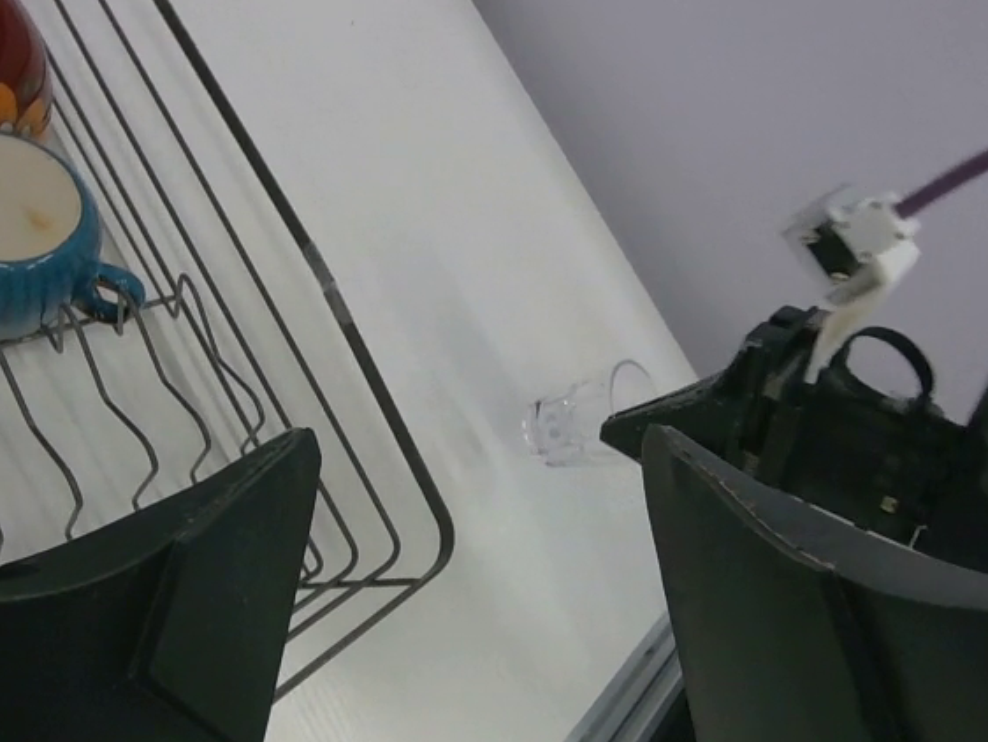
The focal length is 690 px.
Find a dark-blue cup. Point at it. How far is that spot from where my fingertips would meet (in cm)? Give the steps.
Where the fingertips would meet: pixel (477, 445), depth ≈ 14.9 cm
Dark-blue cup: pixel (0, 222), depth ≈ 27.7 cm
Forward = object depth - fingertip depth = 27.7 - 14.9 = 12.8 cm
Right of the fingertips ≈ -19.4 cm
Down from the fingertips ≈ -7.4 cm
Distance = sqrt(forward^2 + right^2 + down^2) = sqrt(12.8^2 + (-19.4)^2 + (-7.4)^2) = 24.4 cm
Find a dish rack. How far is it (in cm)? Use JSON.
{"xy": [48, 433], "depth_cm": 33.5}
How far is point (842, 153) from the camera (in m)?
0.63
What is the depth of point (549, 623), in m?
0.48
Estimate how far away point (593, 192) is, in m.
0.80
